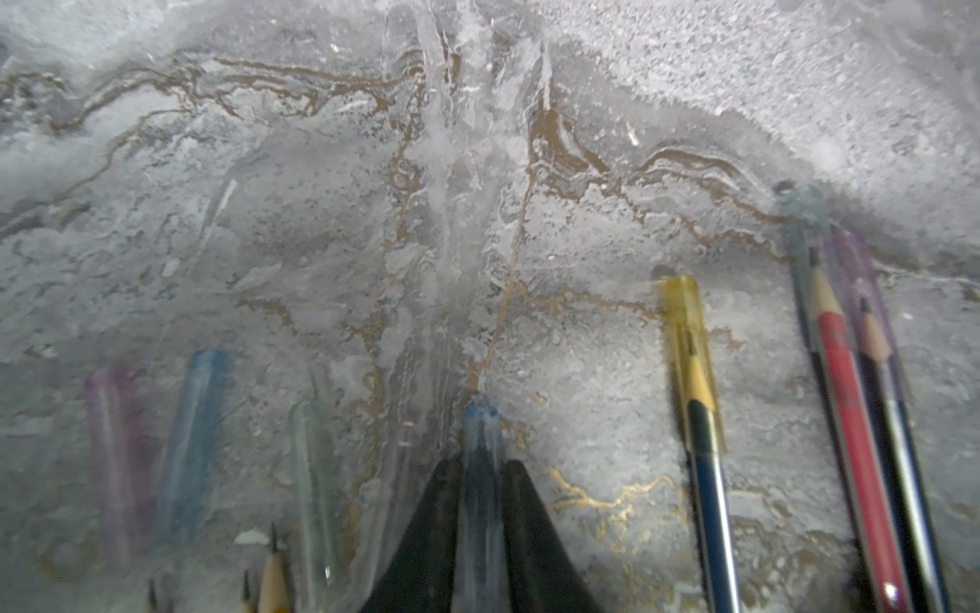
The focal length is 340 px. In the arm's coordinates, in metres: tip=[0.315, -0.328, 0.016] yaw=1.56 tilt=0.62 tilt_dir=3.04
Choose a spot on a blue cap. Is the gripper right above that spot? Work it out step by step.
Blue cap: at (479, 425)
Where the gripper would land: (482, 484)
Error right in the picture ~ 0.000 m
Error up in the picture ~ 0.015 m
Picture right, in the arm's axes = (cos(yaw), sin(yaw)) = (cos(1.56), sin(1.56)) = (0.011, 1.000)
Picture up, in the arm's axes = (-sin(yaw), cos(yaw)) = (-1.000, 0.011)
Move = error right * picture right + error up * picture up = 0.000 * (0.011, 1.000) + 0.015 * (-1.000, 0.011) = (-0.015, 0.000) m
Target = tip + move = (0.315, -0.328) + (-0.015, 0.000) = (0.300, -0.328) m
Length of the move = sqrt((-0.015)**2 + 0.000**2) = 0.015 m
Lined up (within 0.02 m)? 0.015 < 0.02, so yes
